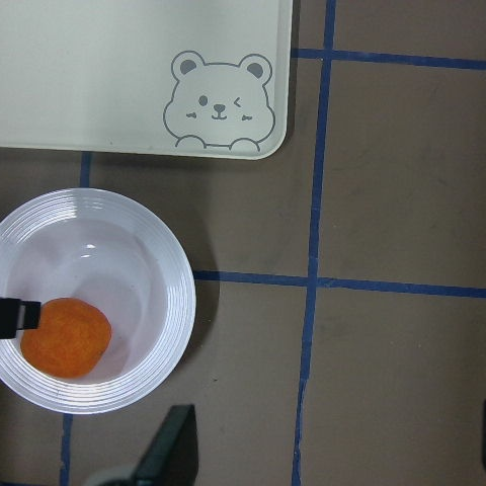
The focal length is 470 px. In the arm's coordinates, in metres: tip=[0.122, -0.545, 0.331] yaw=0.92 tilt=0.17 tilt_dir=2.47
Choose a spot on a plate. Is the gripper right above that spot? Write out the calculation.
Plate: at (91, 245)
Where the gripper would land: (314, 316)
Gap right in the picture ~ -0.226 m
Gap up in the picture ~ 0.078 m
Picture right, in the arm's axes = (cos(yaw), sin(yaw)) = (cos(0.92), sin(0.92)) = (0.606, 0.796)
Picture up, in the arm's axes = (-sin(yaw), cos(yaw)) = (-0.796, 0.606)
Move = gap right * picture right + gap up * picture up = -0.226 * (0.606, 0.796) + 0.078 * (-0.796, 0.606) = (-0.199, -0.133) m
New position = tip + move = (0.122, -0.545) + (-0.199, -0.133) = (-0.077, -0.678) m
Length of the move = sqrt((-0.199)**2 + (-0.133)**2) = 0.239 m
Lined up (within 0.02 m)? 0.239 >= 0.02, so no
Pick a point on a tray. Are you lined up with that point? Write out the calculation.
Tray: at (139, 76)
Where the gripper would land: (314, 316)
Gap right in the picture ~ -0.176 m
Gap up in the picture ~ 0.253 m
Picture right, in the arm's axes = (cos(yaw), sin(yaw)) = (cos(0.92), sin(0.92)) = (0.606, 0.796)
Picture up, in the arm's axes = (-sin(yaw), cos(yaw)) = (-0.796, 0.606)
Move = gap right * picture right + gap up * picture up = -0.176 * (0.606, 0.796) + 0.253 * (-0.796, 0.606) = (-0.308, 0.013) m
New position = tip + move = (0.122, -0.545) + (-0.308, 0.013) = (-0.186, -0.532) m
Length of the move = sqrt((-0.308)**2 + 0.013**2) = 0.308 m
Lined up (within 0.02 m)? 0.308 >= 0.02, so no
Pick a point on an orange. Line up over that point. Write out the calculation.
Orange: at (71, 339)
Where the gripper would land: (314, 316)
Gap right in the picture ~ -0.222 m
Gap up in the picture ~ -0.011 m
Picture right, in the arm's axes = (cos(yaw), sin(yaw)) = (cos(0.92), sin(0.92)) = (0.606, 0.796)
Picture up, in the arm's axes = (-sin(yaw), cos(yaw)) = (-0.796, 0.606)
Move = gap right * picture right + gap up * picture up = -0.222 * (0.606, 0.796) + (-0.011) * (-0.796, 0.606) = (-0.126, -0.183) m
New position = tip + move = (0.122, -0.545) + (-0.126, -0.183) = (-0.004, -0.728) m
Length of the move = sqrt((-0.126)**2 + (-0.183)**2) = 0.222 m
Lined up already (within 0.02 m)? 0.222 >= 0.02, so no
